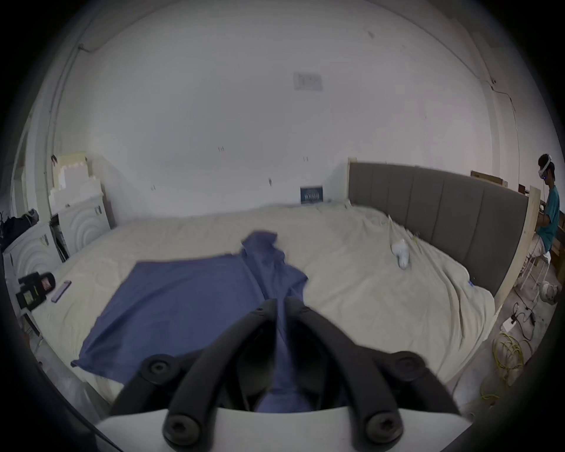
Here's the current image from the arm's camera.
Operator: what is distance between pixel (335, 311) and pixel (300, 245)
Measure in millimeters.
Robot: 302 mm.
Operator: Which is nearer to us in this shot, pixel (335, 311) or pixel (344, 85)?
Robot: Pixel (335, 311).
Operator: Any idea how far pixel (212, 171) is from pixel (266, 317) in millimeters?
Robot: 1232 mm.
Operator: Okay, pixel (212, 171) versus pixel (368, 317): which one's closer to the camera?
Robot: Pixel (368, 317).
Operator: How far back from the lens is pixel (244, 290) in millimeters?
Robot: 401 mm.
Operator: What distance is there between pixel (244, 290) and pixel (368, 317) in millimeters?
Robot: 304 mm.
